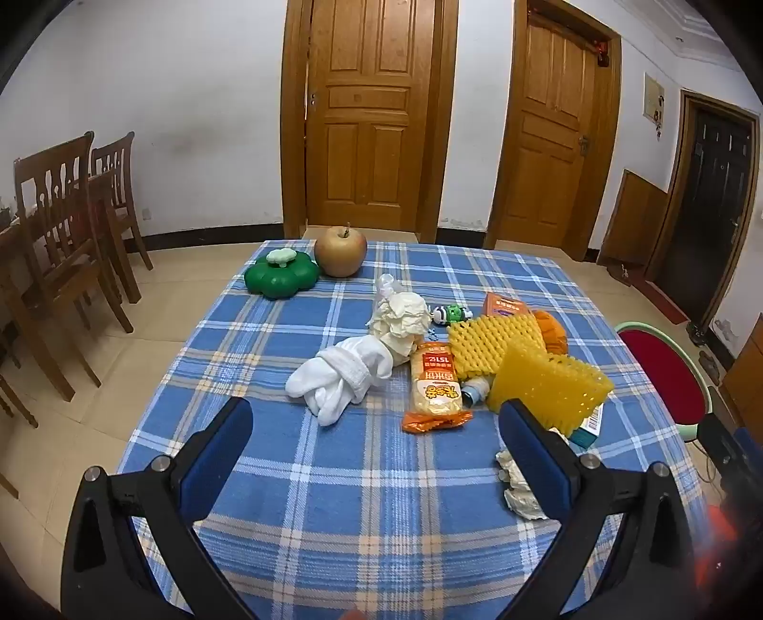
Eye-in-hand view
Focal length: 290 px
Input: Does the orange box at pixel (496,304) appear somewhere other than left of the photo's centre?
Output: yes
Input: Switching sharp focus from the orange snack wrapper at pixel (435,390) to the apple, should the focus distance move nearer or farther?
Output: farther
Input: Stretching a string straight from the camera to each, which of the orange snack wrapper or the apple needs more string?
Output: the apple
